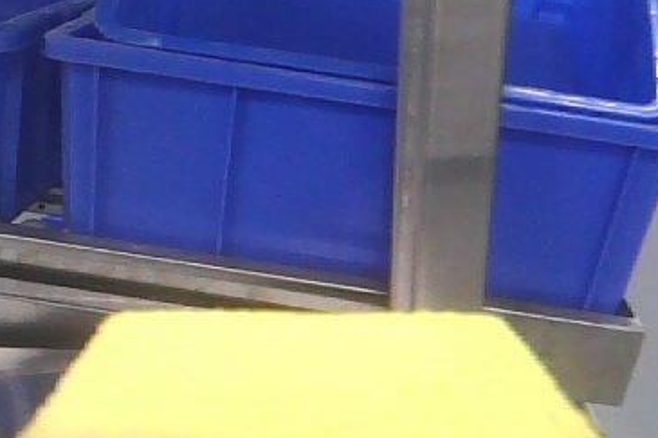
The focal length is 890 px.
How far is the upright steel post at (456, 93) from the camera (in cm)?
55.5
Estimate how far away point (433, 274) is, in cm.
60.8
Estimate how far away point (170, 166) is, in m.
0.669
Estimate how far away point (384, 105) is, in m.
0.626
